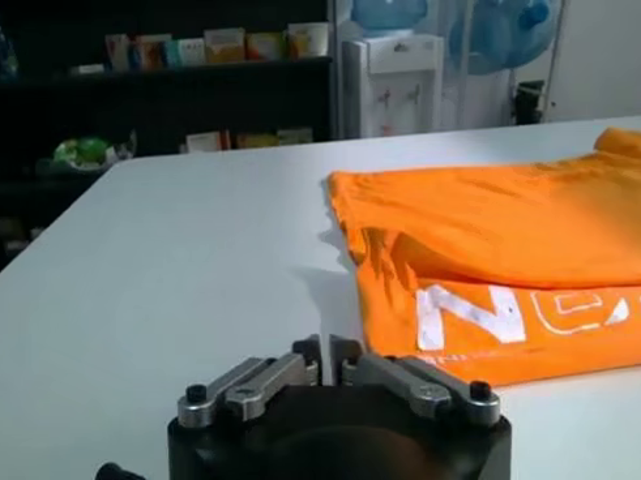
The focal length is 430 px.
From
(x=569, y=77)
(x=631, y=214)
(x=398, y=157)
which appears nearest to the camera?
(x=631, y=214)

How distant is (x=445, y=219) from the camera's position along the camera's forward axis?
37.8 centimetres

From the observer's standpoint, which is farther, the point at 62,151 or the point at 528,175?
the point at 62,151

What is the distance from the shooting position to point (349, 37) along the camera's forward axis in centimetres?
158.1

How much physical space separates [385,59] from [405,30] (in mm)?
170

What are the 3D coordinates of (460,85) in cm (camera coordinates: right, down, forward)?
(54.5, -60.5, 170.1)

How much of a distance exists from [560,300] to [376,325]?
0.116 metres

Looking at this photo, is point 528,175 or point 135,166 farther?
point 135,166

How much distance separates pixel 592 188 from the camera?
1.401ft

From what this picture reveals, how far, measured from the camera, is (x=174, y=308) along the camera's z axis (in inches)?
11.44

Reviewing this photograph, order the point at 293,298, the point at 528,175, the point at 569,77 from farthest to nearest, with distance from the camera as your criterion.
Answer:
the point at 569,77, the point at 528,175, the point at 293,298

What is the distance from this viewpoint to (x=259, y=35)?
1638 mm

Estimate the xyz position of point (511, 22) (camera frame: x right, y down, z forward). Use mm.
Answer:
(629, -718, 1440)

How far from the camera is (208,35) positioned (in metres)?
1.601

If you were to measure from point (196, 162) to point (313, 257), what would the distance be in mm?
323

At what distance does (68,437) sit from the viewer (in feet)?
0.655

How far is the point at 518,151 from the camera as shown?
551 mm

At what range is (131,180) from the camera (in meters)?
0.540

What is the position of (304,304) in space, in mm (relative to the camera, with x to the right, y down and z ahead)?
(-11, 43, 288)

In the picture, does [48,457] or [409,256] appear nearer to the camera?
[48,457]

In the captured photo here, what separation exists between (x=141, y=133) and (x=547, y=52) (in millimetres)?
1781

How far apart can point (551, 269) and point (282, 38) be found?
1.589 meters

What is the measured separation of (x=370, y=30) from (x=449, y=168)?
1.231 m
